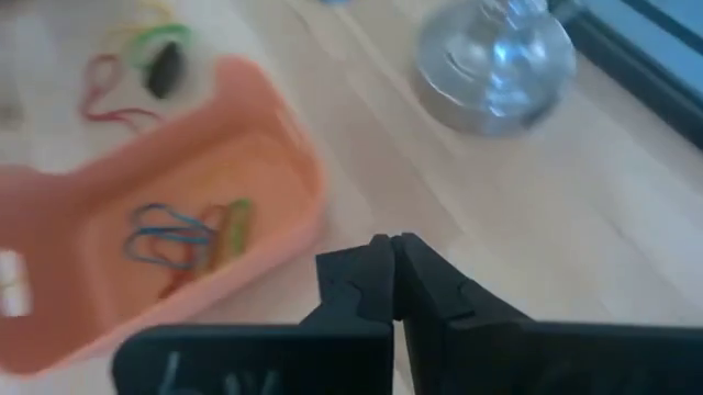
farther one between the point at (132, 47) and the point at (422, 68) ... The point at (132, 47).
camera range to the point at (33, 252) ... 24.7cm.
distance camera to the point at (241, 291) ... 26.6cm.
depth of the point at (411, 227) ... 28.0cm.
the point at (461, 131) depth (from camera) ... 30.6cm.
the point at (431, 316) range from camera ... 6.4cm.
